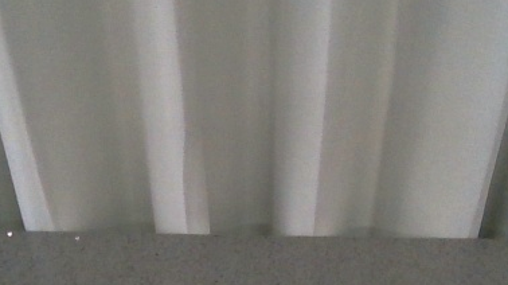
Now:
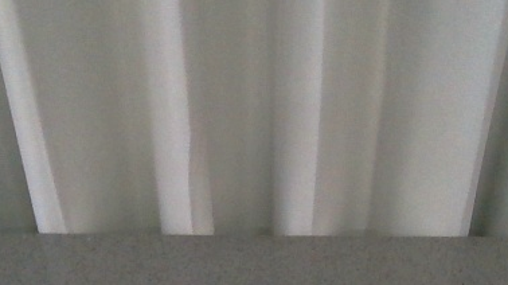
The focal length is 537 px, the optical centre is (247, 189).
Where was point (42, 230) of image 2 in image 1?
[28, 228]
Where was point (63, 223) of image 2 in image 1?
[51, 221]
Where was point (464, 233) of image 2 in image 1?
[473, 235]
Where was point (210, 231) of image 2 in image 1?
[206, 231]
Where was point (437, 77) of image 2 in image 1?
[450, 71]
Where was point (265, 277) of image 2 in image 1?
[263, 282]
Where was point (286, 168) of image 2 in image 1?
[287, 166]
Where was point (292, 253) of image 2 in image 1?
[292, 256]
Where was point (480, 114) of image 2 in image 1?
[495, 112]
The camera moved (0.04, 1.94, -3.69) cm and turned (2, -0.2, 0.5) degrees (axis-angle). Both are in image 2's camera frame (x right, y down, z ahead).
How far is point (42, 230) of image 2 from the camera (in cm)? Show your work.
Same point in image 1: (28, 228)
Lens distortion: small
Corrected for the turn = (28, 228) rotated by (-2, 0.2, -0.5) degrees = (30, 249)
Parallax in y = 249 - 230 = 19 px
Pixels from centre = 249 - 189 = 60 px
Depth = (focal length × move down - pixels from centre × move ahead) / parallax = (537 × 1.94 - 60 × (-3.69)) / 19 = (1041.78 - (-221.4)) / 19 = 1263.18 / 19 = 66.5 cm
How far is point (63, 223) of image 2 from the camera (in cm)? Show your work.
Same point in image 1: (51, 221)
Lens distortion: small
Corrected for the turn = (51, 221) rotated by (-2, 0.2, -0.5) degrees = (53, 242)
Parallax in y = 242 - 223 = 19 px
Pixels from centre = 242 - 189 = 53 px
Depth = (focal length × move down - pixels from centre × move ahead) / parallax = (537 × 1.94 - 53 × (-3.69)) / 19 = (1041.78 - (-195.57)) / 19 = 1237.35 / 19 = 65.1 cm
